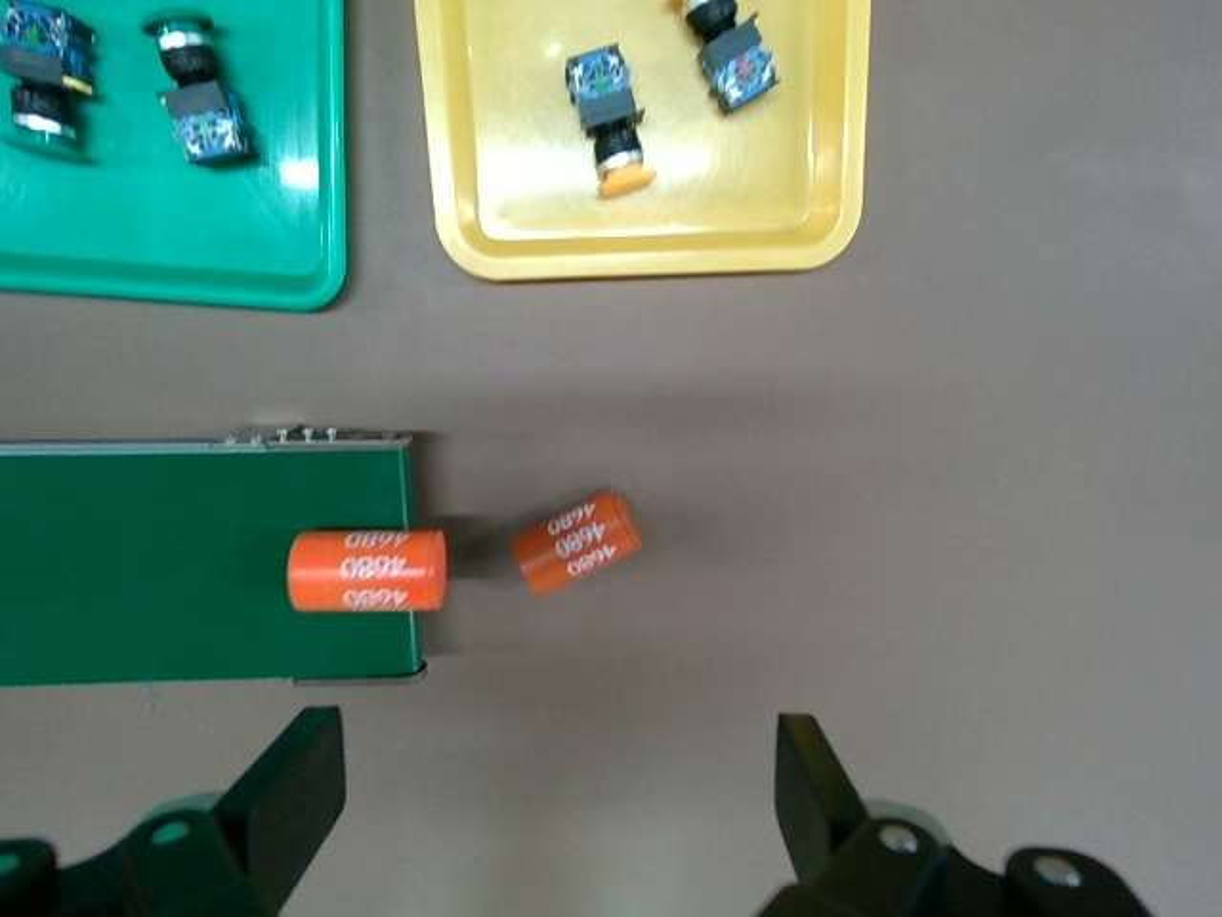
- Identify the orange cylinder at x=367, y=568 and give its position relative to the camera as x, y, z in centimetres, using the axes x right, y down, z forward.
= (-14.3, 6.2, 42.6)
